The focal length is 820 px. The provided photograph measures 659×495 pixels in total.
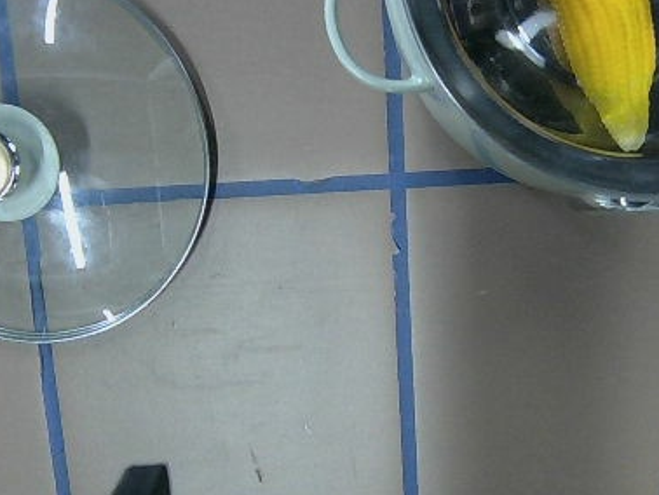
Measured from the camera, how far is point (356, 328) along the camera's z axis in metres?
0.521

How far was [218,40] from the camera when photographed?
1.652 ft

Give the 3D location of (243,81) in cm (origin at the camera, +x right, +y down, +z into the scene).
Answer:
(-5.2, -10.1, 50.6)

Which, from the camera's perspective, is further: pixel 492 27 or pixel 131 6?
pixel 131 6

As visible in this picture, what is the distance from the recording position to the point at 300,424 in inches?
21.00

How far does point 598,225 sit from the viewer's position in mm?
497

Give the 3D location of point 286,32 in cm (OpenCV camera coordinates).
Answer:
(-2.6, -12.9, 49.9)

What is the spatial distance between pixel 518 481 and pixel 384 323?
0.138m

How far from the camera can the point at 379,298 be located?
0.516 meters

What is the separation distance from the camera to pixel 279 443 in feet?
1.761

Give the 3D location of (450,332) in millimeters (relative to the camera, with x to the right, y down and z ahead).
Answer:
(77, 54, 515)

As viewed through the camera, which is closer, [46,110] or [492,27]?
[492,27]

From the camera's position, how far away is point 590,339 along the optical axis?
50.7cm

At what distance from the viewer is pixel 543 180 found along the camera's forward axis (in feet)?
1.280

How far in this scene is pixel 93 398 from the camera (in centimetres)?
54.5

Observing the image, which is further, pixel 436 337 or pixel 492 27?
pixel 436 337

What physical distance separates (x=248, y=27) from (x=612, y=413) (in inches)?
13.08

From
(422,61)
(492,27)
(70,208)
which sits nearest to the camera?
(422,61)

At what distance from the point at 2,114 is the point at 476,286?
30.1cm

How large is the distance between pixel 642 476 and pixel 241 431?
0.263 meters

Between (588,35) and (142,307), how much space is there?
1.019 ft

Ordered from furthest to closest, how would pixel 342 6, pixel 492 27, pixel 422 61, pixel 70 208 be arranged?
1. pixel 70 208
2. pixel 342 6
3. pixel 492 27
4. pixel 422 61
